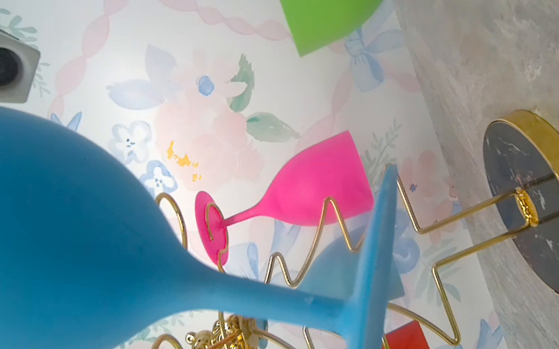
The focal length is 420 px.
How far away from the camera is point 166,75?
71.7 cm

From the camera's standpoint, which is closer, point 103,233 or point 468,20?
point 103,233

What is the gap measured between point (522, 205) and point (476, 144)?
13.9 centimetres

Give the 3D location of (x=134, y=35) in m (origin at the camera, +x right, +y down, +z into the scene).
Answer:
(-0.229, -0.214, 0.714)

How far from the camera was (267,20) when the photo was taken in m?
0.69

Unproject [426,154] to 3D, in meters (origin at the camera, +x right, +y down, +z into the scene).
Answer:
(0.250, -0.031, 0.675)

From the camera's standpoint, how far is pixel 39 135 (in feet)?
0.43

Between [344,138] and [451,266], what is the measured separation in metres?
0.40

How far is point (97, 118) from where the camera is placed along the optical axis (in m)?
0.74

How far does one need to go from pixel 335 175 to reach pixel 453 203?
1.210 feet

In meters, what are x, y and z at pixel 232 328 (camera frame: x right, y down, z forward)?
(-0.035, 0.118, 0.370)

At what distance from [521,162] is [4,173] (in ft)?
1.12

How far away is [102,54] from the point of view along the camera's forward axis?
28.52 inches

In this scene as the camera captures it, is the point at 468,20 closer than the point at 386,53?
Yes

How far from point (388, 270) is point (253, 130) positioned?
2.028ft

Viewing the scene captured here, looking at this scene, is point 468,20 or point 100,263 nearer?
point 100,263

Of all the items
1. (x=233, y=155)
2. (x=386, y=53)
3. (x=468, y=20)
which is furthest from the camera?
(x=233, y=155)

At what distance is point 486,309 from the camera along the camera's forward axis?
0.69 meters

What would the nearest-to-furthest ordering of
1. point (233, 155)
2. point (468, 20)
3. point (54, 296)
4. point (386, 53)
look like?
point (54, 296), point (468, 20), point (386, 53), point (233, 155)

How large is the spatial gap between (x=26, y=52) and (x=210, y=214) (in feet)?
0.76

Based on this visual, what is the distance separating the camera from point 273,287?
0.12 metres

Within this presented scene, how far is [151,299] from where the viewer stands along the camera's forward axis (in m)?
0.12

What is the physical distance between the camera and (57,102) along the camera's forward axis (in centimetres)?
74.4
